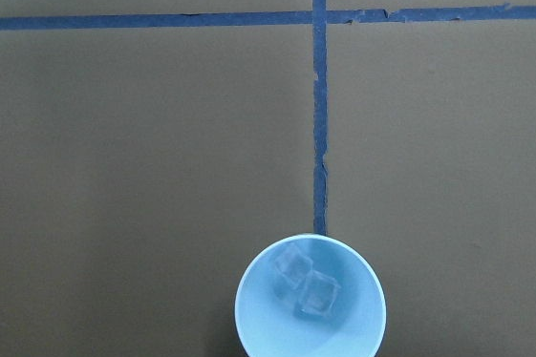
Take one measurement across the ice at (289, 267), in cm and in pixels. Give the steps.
Real size ≈ 2.1 cm
Edges: (282, 276), (303, 254)
Size in the image = √((303 - 282)² + (276 - 254)²) = 30 px
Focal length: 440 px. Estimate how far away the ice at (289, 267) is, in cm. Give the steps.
Distance = focal length · real size / size in the image = 440 · 2.1 / 30 = 30.8 cm
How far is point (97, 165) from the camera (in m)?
0.326
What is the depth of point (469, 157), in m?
0.311
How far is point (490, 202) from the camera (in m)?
0.307
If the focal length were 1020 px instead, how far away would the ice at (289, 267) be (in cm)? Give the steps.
Distance = focal length · real size / size in the image = 1020 · 2.1 / 30 = 71.4 cm
